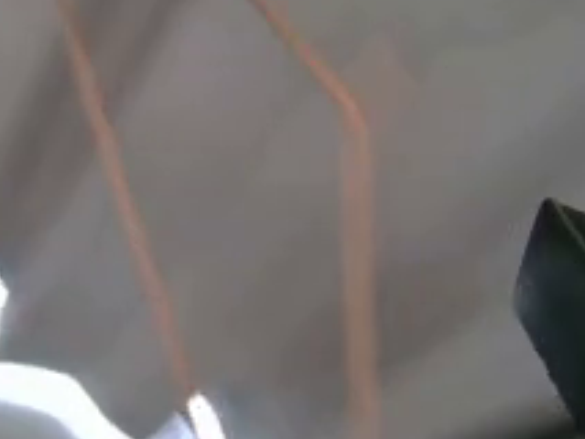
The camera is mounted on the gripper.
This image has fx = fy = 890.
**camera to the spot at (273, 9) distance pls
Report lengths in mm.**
Estimated at 687 millimeters.

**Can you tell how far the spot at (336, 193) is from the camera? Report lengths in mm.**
803 millimeters or so.

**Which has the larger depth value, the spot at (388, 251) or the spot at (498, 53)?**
The spot at (388, 251) is the farther one.

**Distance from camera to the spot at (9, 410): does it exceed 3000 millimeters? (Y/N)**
N

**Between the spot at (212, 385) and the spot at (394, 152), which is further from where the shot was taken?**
The spot at (212, 385) is farther.

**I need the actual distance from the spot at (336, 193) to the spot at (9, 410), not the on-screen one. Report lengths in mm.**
Around 608 millimeters.

